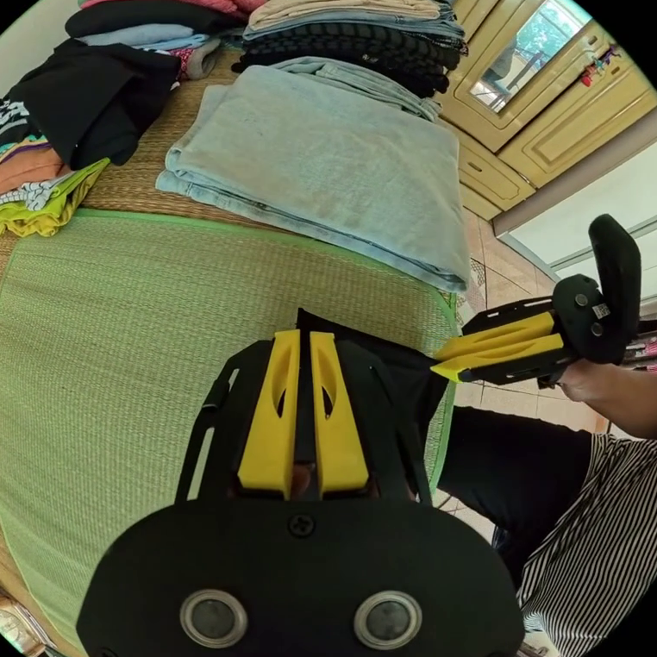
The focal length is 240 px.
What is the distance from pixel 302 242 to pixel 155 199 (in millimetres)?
265

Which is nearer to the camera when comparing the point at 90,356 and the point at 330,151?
the point at 90,356

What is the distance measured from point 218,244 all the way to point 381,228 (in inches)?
9.58

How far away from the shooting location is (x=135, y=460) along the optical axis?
9.45 inches

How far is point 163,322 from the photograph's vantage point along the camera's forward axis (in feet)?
0.936

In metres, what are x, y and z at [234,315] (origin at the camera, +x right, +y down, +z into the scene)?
(-0.128, -0.019, 0.314)

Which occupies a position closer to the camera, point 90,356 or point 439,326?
point 90,356

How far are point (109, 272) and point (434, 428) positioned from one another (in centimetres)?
56.7

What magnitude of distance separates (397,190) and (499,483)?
1.684ft

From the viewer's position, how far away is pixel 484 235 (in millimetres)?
1568

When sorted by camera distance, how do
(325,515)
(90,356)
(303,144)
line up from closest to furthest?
1. (325,515)
2. (90,356)
3. (303,144)

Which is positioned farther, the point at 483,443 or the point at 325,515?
the point at 483,443

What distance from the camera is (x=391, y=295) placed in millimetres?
375

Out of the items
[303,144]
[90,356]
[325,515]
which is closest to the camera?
[325,515]

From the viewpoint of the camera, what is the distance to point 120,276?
27.4 centimetres

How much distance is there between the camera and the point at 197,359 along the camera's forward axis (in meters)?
0.291

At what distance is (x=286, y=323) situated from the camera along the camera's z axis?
1.077 ft

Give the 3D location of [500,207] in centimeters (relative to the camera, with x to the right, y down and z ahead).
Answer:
(130.6, -91.0, 145.1)

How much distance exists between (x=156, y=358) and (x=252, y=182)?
0.283 metres

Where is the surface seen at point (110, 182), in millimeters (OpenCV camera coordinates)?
(-397, -289, 287)

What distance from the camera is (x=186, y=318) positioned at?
29.6cm

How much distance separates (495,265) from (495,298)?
272mm

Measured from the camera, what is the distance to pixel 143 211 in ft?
0.982
